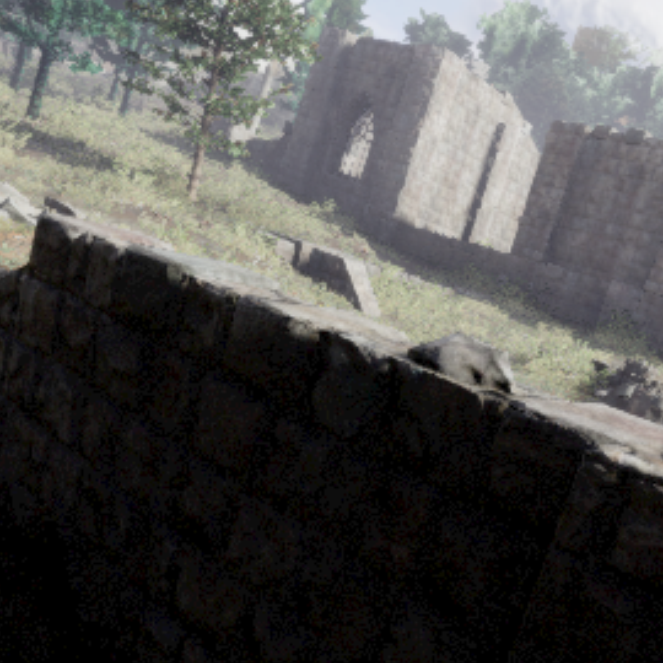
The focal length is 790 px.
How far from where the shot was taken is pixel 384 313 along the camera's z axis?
1841 centimetres

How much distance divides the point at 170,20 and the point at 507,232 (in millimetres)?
19258

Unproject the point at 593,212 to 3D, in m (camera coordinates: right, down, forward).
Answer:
(8.23, -3.67, 24.74)

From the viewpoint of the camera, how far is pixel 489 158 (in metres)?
32.6

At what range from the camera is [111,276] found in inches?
206

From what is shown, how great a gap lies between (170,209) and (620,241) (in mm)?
13417

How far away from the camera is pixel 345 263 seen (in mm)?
18040

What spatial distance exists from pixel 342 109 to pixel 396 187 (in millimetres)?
4402

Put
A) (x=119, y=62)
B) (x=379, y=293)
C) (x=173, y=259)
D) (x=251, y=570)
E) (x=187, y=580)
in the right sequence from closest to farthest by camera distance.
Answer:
1. (x=251, y=570)
2. (x=187, y=580)
3. (x=173, y=259)
4. (x=379, y=293)
5. (x=119, y=62)

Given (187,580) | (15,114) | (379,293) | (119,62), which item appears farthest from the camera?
(119,62)

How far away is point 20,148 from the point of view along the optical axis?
21.3 meters

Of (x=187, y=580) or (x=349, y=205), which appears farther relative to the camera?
(x=349, y=205)

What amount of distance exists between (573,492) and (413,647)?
1227 millimetres

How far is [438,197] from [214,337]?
90.8 feet

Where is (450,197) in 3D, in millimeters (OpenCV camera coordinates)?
(4771, -5134, 31733)

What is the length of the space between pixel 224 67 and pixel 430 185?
11595mm

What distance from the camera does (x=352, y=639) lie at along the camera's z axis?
11.4ft

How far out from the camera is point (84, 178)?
20.3m

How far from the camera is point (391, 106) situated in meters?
30.1

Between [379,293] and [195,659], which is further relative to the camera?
[379,293]

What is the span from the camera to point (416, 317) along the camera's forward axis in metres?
17.9

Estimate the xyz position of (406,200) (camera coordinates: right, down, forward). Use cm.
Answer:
(280, -462, 2935)
